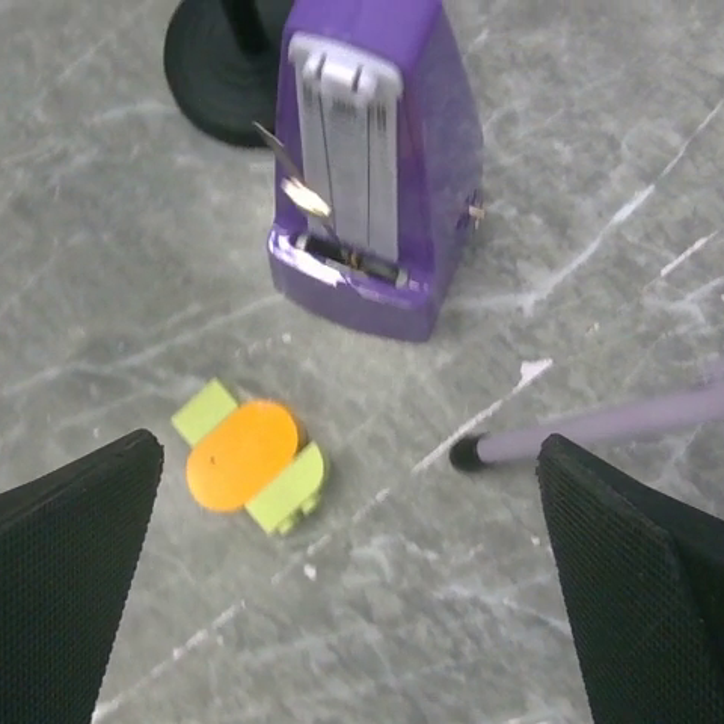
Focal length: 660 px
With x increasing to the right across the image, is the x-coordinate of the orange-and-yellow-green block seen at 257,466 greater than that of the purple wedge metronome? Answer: No.
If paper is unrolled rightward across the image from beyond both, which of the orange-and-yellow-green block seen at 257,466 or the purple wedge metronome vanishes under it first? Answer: The orange-and-yellow-green block.
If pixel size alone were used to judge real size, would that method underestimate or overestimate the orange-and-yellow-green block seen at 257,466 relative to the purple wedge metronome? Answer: Underestimate.
